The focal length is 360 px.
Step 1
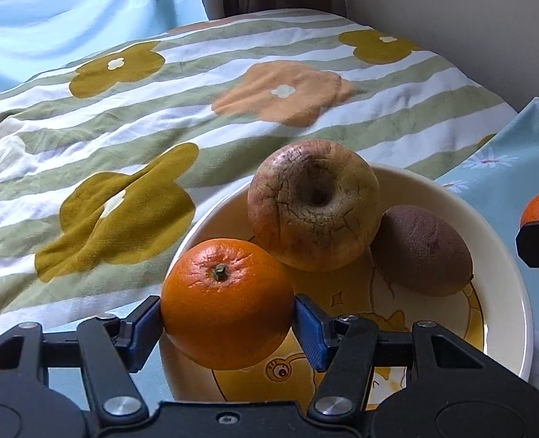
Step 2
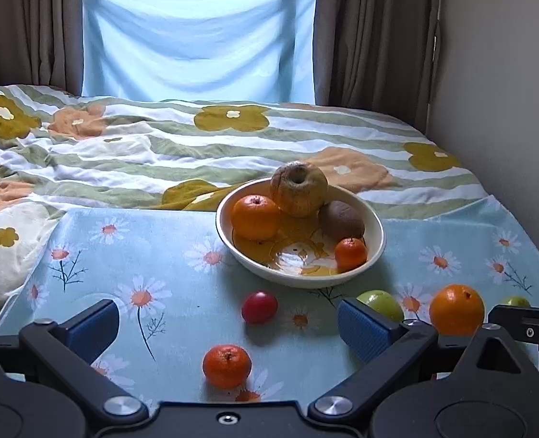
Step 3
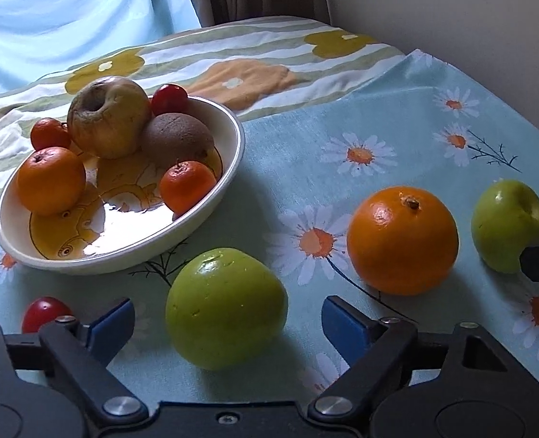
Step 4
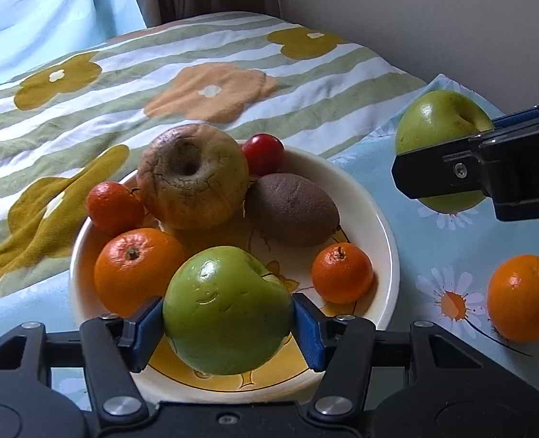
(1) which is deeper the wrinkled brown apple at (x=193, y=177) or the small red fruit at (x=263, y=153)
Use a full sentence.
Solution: Between the wrinkled brown apple at (x=193, y=177) and the small red fruit at (x=263, y=153), the one lying at greater depth is the small red fruit.
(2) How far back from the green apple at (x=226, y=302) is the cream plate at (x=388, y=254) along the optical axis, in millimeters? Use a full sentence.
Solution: The cream plate at (x=388, y=254) is more remote from the camera than the green apple at (x=226, y=302) by 84 mm.
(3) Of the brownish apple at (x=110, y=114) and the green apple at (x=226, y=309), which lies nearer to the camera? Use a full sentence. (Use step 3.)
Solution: Between the green apple at (x=226, y=309) and the brownish apple at (x=110, y=114), the nearer to the camera turns out to be the green apple.
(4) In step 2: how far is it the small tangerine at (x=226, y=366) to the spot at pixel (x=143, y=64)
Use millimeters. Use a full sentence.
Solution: The real-world distance between the small tangerine at (x=226, y=366) and the spot at pixel (x=143, y=64) is approximately 1601 mm.
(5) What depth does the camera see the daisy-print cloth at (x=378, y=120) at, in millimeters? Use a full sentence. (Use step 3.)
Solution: The depth at the daisy-print cloth at (x=378, y=120) is 309 mm.
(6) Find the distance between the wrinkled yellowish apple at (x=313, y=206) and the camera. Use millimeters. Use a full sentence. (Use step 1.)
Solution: The range from the camera to the wrinkled yellowish apple at (x=313, y=206) is 173 mm.
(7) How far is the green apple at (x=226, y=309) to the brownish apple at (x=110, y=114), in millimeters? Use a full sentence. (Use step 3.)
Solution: From the green apple at (x=226, y=309) to the brownish apple at (x=110, y=114) it is 189 mm.
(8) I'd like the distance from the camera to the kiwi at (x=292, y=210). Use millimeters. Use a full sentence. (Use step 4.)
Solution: Along the camera's viewing axis, the kiwi at (x=292, y=210) is 219 mm out.
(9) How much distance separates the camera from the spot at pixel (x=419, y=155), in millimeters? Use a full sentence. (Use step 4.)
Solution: The distance from the camera to the spot at pixel (x=419, y=155) is 119 mm.
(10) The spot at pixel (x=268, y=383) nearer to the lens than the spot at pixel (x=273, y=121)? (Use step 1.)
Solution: yes
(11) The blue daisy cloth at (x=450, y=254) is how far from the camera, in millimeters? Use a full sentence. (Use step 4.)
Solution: The blue daisy cloth at (x=450, y=254) has a depth from the camera of 244 mm.
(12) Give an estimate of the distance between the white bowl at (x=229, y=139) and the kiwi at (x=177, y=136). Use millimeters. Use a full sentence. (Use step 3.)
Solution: The vector from the white bowl at (x=229, y=139) to the kiwi at (x=177, y=136) has a length of 38 mm.
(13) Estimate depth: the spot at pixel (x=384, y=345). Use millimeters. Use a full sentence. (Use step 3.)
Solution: Looking through the camera, the spot at pixel (x=384, y=345) is about 88 mm away.
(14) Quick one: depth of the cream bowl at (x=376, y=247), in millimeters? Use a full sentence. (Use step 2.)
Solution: From where the picture was taken, the cream bowl at (x=376, y=247) is about 392 mm away.
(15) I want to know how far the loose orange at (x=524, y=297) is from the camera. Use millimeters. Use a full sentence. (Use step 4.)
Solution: The loose orange at (x=524, y=297) is at a depth of 173 mm.
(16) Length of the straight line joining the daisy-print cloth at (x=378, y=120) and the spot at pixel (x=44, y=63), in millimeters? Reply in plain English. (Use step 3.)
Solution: Straight-line distance, the daisy-print cloth at (x=378, y=120) to the spot at pixel (x=44, y=63): 1483 mm.
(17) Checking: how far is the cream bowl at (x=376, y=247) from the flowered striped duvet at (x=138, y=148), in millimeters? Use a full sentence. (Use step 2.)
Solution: Going straight from the cream bowl at (x=376, y=247) to the flowered striped duvet at (x=138, y=148) covers 833 mm.
